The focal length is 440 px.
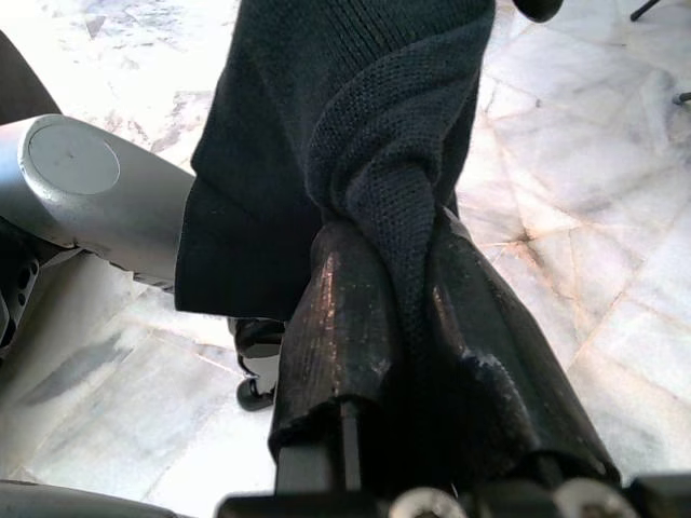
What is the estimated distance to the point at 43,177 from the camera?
25.1 cm

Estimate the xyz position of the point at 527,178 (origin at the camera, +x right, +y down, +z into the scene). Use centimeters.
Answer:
(42.0, -17.7, 101.8)

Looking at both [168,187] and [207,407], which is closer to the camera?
[168,187]

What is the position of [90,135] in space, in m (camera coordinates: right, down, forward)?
(-0.162, -0.075, 0.275)

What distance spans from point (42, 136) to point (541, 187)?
3.200 feet

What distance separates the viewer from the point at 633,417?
0.744 meters

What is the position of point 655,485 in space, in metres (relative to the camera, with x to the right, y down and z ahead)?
(0.045, 0.033, 0.064)

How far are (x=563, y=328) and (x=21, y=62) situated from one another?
1174 millimetres

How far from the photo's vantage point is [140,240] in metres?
0.289

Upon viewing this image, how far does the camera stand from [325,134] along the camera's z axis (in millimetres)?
74

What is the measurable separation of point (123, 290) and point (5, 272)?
84.2cm

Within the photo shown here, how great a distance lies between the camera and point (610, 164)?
3.329 ft

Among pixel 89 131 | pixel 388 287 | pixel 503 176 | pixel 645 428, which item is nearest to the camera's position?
pixel 388 287

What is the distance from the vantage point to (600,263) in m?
0.896

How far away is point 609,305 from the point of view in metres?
0.850

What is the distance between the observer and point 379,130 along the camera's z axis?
0.231 feet

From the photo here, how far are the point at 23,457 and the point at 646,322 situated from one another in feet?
4.056

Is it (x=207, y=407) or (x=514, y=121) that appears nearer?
(x=207, y=407)

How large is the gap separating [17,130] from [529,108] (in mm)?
1135

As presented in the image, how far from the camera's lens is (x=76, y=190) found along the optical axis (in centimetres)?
25.9

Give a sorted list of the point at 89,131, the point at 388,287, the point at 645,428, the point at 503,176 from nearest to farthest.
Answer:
1. the point at 388,287
2. the point at 89,131
3. the point at 645,428
4. the point at 503,176

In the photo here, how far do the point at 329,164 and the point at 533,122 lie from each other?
3.850 feet

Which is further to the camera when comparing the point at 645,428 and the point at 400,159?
the point at 645,428
